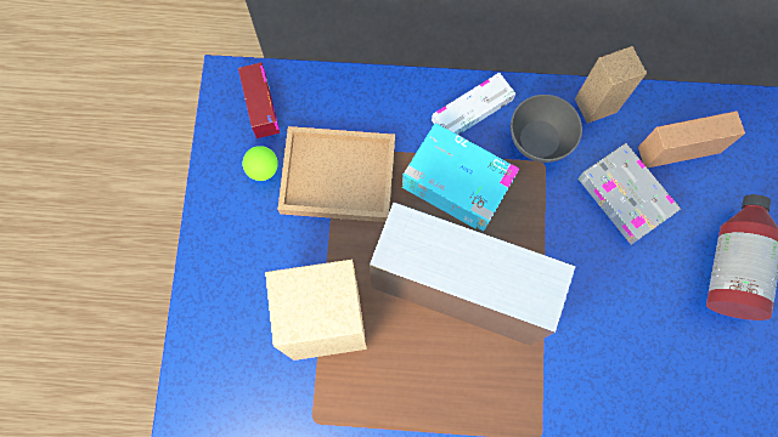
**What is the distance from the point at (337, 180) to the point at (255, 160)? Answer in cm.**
10.3

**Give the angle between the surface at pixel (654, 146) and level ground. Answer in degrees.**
90

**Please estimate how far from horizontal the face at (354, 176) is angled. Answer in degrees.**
0

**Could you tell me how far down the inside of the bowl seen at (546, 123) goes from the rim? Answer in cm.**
3.8

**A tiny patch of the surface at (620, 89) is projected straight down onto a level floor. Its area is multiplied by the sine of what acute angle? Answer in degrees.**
0

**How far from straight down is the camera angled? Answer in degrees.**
16

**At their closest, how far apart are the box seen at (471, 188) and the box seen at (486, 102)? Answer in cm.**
0.5

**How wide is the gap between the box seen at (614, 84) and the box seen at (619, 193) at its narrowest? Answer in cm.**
4.8

